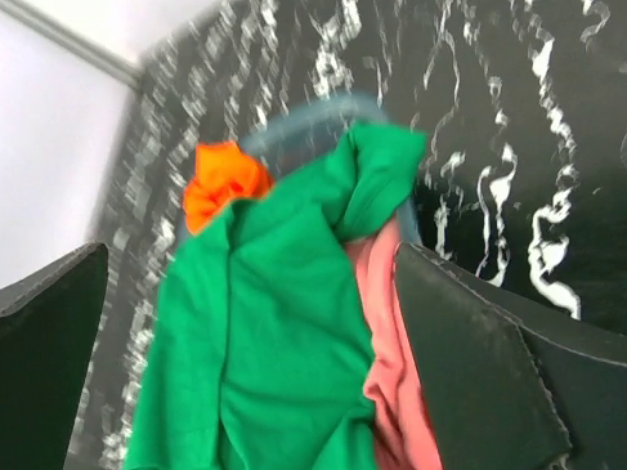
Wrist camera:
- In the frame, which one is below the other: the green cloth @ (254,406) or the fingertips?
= the green cloth @ (254,406)
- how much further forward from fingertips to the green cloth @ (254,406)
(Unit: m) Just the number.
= 0.016
